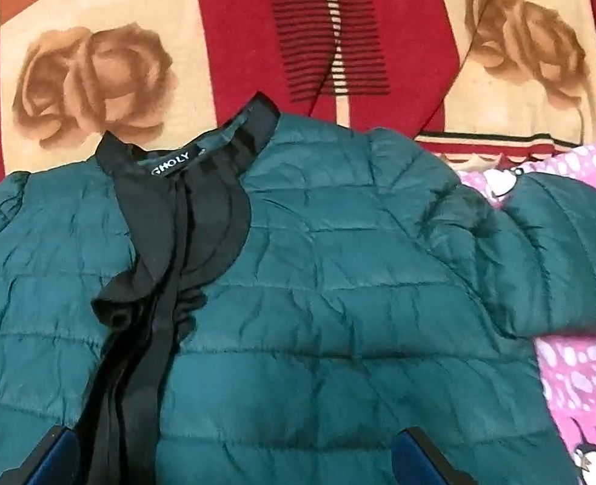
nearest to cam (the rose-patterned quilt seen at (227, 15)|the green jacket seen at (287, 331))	The green jacket.
